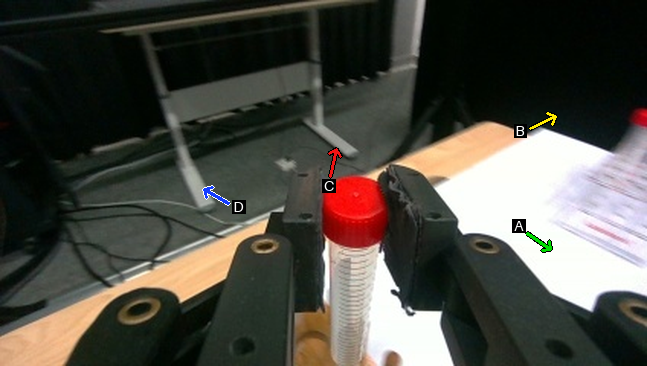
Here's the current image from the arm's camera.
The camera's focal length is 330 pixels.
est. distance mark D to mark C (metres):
0.68
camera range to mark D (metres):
1.46
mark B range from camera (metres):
1.09
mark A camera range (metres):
0.36
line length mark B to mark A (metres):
0.95
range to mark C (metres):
1.72
